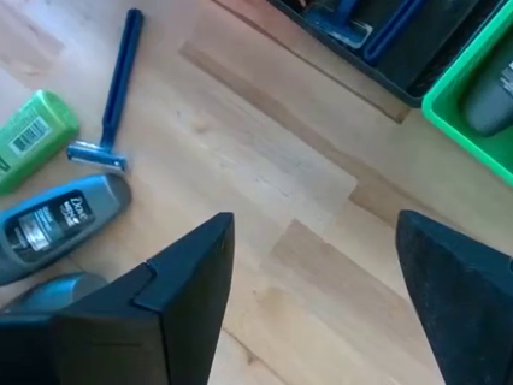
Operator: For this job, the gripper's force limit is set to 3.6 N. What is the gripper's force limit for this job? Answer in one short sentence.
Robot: The gripper's force limit is 3.6 N.
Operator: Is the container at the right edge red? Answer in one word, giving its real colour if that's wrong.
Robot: Green
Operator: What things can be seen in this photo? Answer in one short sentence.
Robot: There are blue razors, several bottles, a black tray and a green bin on a wooden surface, with dark gripper fingers in front.
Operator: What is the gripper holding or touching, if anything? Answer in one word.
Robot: Nothing
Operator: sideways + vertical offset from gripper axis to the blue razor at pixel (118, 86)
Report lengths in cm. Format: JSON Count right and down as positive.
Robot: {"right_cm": -13.1, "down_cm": -1.2}
